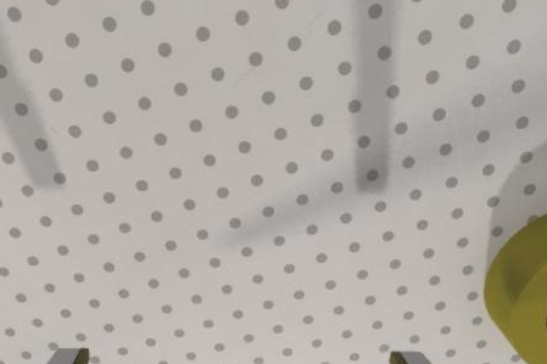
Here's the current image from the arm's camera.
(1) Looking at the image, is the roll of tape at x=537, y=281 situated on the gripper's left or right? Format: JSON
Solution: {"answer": "right"}
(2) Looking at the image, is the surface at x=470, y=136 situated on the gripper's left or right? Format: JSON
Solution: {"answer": "right"}
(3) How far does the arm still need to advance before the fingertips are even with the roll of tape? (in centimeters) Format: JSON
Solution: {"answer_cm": 1.0}
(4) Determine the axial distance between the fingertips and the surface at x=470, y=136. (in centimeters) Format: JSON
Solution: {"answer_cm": 2.7}
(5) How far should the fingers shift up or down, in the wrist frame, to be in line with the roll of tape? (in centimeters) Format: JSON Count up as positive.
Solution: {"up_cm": 1.8}
